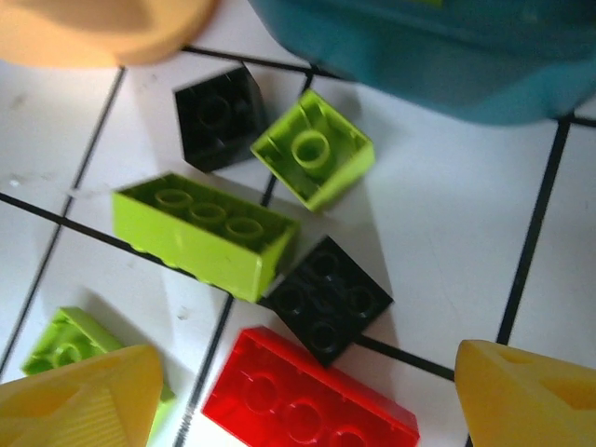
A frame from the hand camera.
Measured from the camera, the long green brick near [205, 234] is 122 millimeters away.
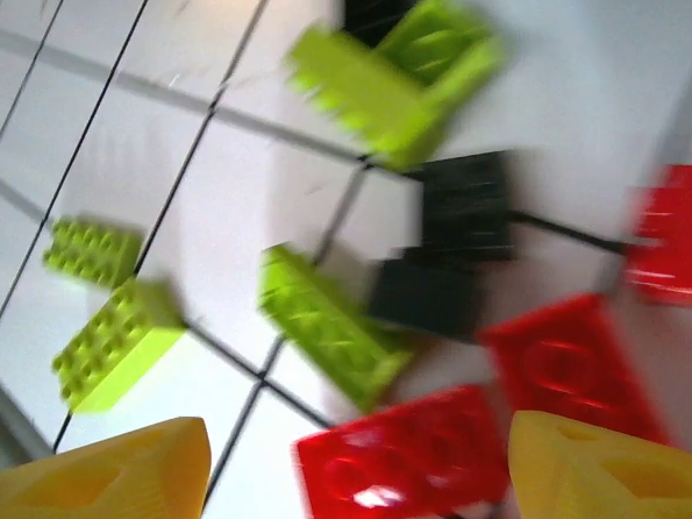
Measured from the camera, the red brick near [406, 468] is 138 millimeters away.
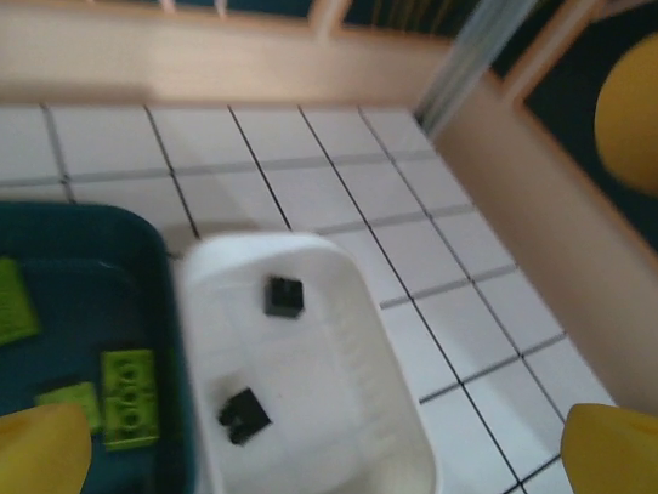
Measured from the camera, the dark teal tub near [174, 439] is 302 millimeters away.
